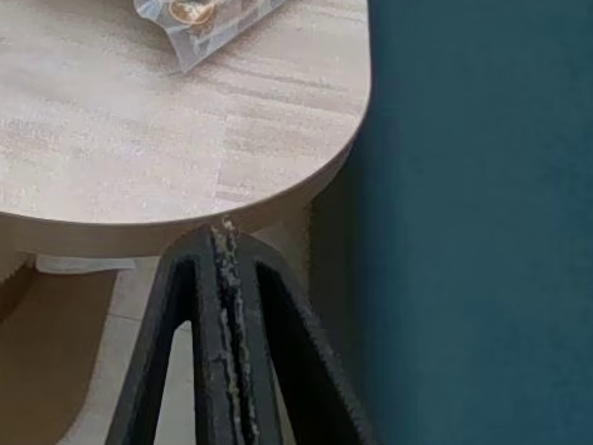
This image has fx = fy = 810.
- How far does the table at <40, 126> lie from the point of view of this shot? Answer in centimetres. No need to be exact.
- 33 centimetres.
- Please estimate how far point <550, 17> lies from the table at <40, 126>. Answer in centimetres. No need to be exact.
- 97 centimetres.
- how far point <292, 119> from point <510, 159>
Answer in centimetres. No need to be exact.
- 59 centimetres.
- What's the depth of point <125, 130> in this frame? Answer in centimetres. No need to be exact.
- 34 centimetres.
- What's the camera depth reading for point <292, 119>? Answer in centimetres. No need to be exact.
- 38 centimetres.
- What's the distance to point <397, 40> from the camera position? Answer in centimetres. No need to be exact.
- 103 centimetres.
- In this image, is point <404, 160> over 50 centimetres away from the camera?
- Yes.
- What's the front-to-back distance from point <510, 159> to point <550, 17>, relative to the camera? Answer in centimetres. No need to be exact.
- 24 centimetres.
